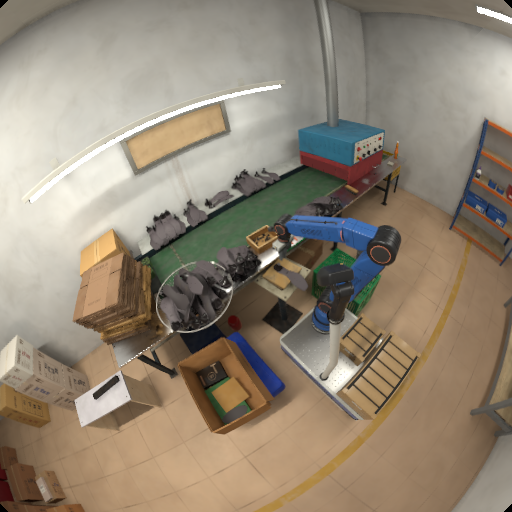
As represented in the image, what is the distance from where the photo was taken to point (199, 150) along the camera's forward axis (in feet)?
5.08

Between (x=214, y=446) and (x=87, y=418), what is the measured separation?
1.00 meters

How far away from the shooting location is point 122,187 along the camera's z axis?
131.5 cm

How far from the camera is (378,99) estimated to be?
2213mm

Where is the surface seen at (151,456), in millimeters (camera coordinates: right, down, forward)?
(-853, 1637, 1050)

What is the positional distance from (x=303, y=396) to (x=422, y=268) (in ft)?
5.85

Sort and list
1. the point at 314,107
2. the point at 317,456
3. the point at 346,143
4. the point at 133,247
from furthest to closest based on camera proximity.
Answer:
the point at 314,107 > the point at 133,247 > the point at 346,143 > the point at 317,456

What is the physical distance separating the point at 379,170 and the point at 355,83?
1524 millimetres

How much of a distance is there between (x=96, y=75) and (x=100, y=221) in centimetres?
107.5

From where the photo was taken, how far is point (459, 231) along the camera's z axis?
1961 mm

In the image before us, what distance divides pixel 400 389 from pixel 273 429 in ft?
3.33

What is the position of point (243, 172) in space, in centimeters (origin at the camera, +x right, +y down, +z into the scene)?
(-11.4, -76.2, 185.6)

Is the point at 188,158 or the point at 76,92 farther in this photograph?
the point at 188,158

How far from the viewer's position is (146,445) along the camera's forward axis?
1.12 meters

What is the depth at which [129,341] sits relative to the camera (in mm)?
1036

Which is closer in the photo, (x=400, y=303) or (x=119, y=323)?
(x=119, y=323)

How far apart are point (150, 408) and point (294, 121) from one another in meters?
3.08

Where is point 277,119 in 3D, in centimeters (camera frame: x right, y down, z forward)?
(21.0, -133.6, 180.2)

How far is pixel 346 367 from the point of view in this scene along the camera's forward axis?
3.898 feet

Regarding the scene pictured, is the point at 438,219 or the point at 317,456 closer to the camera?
the point at 317,456

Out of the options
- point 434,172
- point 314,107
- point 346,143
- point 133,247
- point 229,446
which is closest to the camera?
point 229,446

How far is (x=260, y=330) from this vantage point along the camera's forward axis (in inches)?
69.51

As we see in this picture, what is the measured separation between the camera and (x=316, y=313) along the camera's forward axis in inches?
50.80
